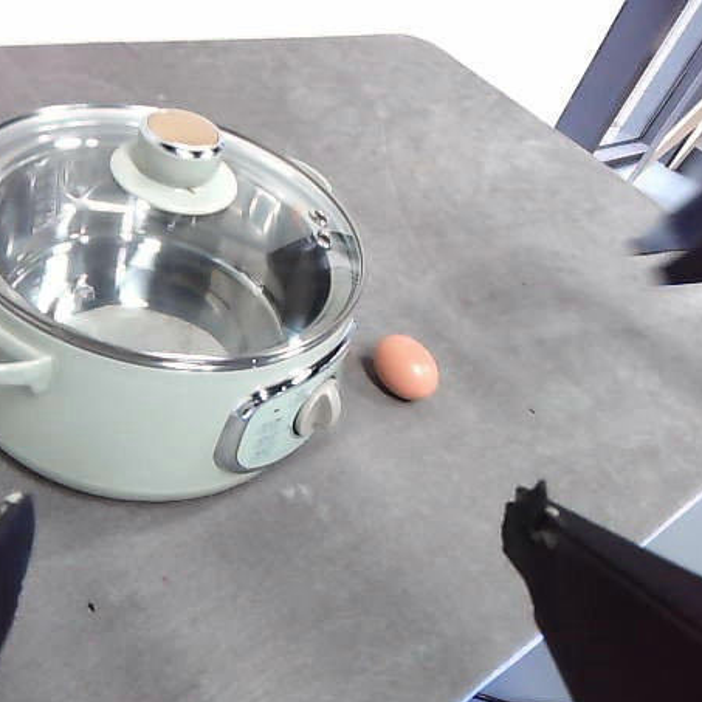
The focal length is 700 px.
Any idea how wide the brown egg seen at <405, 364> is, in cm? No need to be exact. 6
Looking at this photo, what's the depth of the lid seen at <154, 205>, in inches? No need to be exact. 15
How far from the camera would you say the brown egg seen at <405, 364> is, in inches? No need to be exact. 22
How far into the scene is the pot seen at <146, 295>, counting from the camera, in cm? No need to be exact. 54
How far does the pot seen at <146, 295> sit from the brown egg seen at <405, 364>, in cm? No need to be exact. 21
